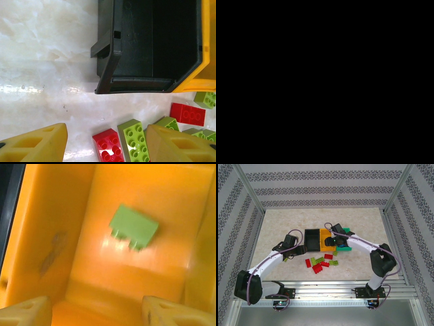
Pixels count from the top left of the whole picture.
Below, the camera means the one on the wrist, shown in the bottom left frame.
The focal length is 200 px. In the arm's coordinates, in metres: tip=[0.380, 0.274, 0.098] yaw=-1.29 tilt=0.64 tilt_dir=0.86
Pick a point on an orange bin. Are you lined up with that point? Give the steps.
Orange bin: at (59, 208)
Where the gripper would land if lowered vertically: (131, 278)
Error right in the picture ~ -0.044 m
Error up in the picture ~ 0.056 m
Picture right, in the arm's axes = (cos(yaw), sin(yaw)) = (cos(-1.29), sin(-1.29)) = (0.277, -0.961)
Picture up, in the arm's axes = (-sin(yaw), cos(yaw)) = (0.961, 0.277)
Move = error right * picture right + error up * picture up = -0.044 * (0.277, -0.961) + 0.056 * (0.961, 0.277) = (0.042, 0.058) m
Goal = tip + move = (0.380, 0.274) + (0.042, 0.058) = (0.422, 0.332) m
Distance to move = sqrt(0.042**2 + 0.058**2) = 0.072 m
Lined up (within 0.02 m)? 0.072 >= 0.02, so no
